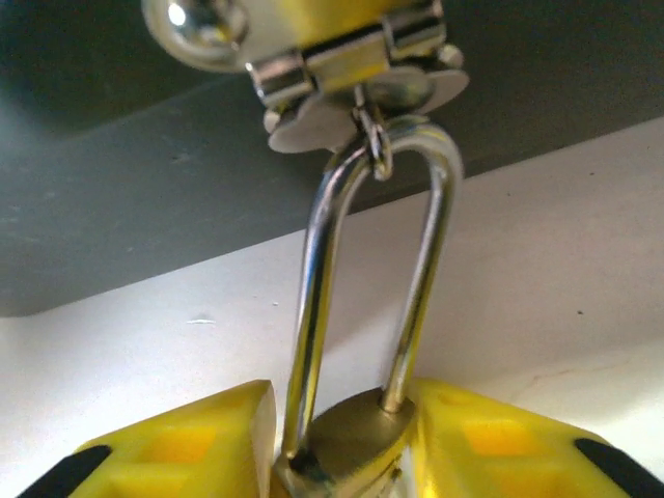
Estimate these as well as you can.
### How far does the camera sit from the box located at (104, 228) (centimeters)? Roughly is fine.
Roughly 8 cm.

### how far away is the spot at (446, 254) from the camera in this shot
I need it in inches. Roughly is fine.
Looks like 4 in.

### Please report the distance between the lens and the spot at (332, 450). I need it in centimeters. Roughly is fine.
Approximately 8 cm.

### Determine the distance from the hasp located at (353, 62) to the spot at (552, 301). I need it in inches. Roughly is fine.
3 in

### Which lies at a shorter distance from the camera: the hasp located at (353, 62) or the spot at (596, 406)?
The hasp located at (353, 62) is nearer the lens.

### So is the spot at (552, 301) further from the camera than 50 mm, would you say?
Yep.

